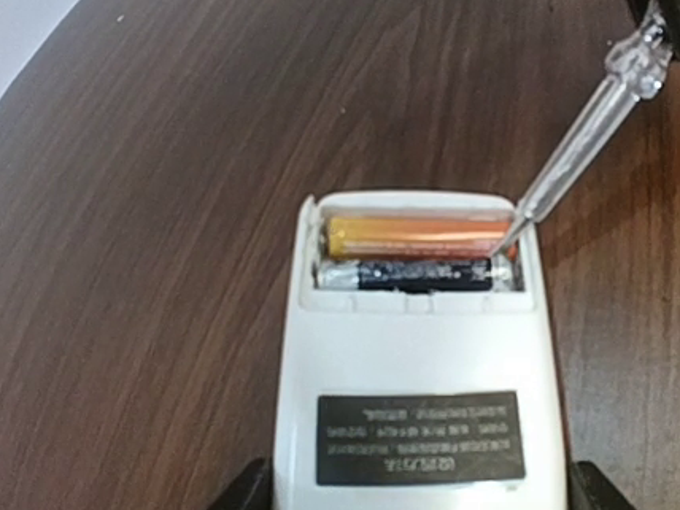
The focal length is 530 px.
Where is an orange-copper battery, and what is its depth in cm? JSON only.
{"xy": [351, 235], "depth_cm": 11.9}
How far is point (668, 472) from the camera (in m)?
0.091
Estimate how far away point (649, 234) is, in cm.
12.1
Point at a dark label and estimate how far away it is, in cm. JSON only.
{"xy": [377, 439], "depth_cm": 8.8}
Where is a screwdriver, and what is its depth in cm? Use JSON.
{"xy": [637, 61], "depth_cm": 10.1}
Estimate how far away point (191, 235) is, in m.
0.177
